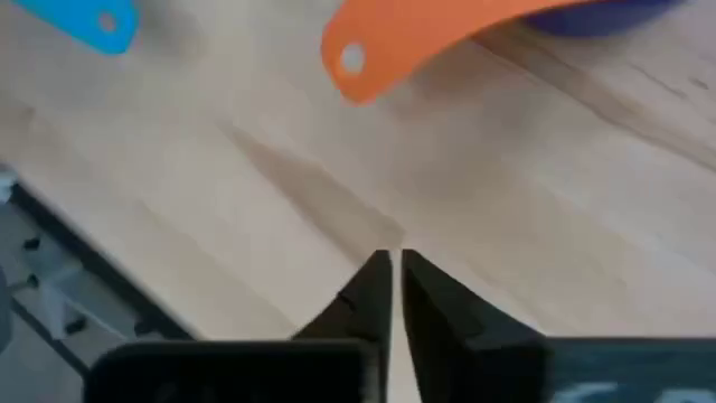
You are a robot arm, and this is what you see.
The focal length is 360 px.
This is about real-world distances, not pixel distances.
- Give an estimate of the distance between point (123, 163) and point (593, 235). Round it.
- 10 in
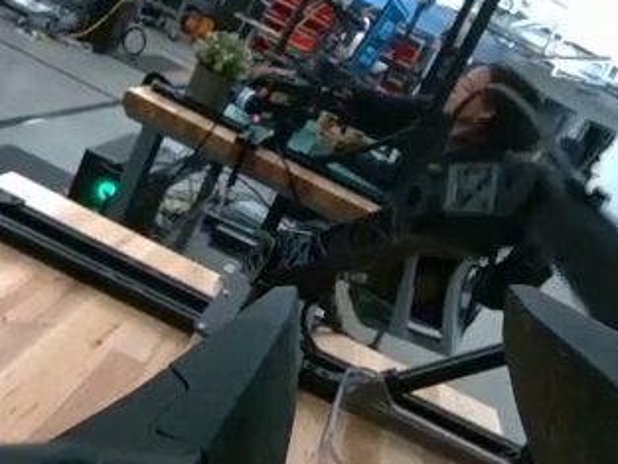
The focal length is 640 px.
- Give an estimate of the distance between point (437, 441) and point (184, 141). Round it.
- 50 in
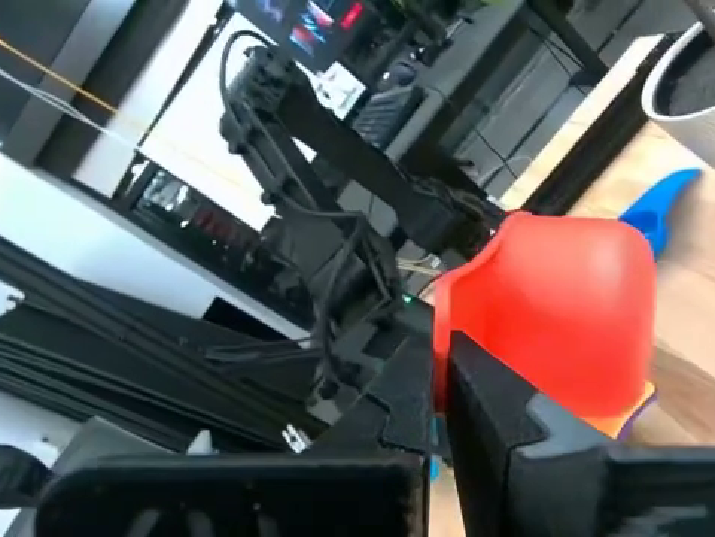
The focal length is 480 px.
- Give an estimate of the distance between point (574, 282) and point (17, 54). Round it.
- 150 in
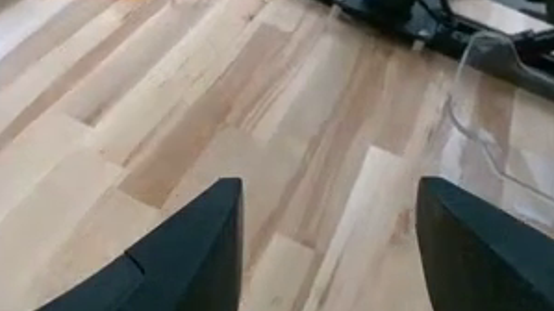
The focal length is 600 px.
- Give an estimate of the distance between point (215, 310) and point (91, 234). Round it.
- 15 in
